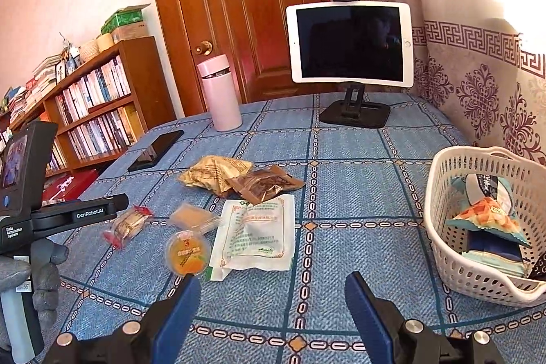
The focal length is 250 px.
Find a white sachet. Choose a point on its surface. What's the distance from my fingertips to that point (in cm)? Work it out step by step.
Where the fingertips would meet: at (275, 279), depth ≈ 12.9 cm
White sachet: at (255, 234), depth ≈ 24.2 cm
Ahead = object depth − fingertip depth = 24.2 − 12.9 = 11.3 cm
Right of the fingertips ≈ -1.9 cm
Down from the fingertips ≈ -1.3 cm
Straight-line distance = √(ahead² + right² + down²) = √(11.3² + (-1.9)² + (-1.3)²) = 11.5 cm
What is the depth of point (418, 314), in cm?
16.3
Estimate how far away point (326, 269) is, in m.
0.215
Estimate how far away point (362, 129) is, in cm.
42.7
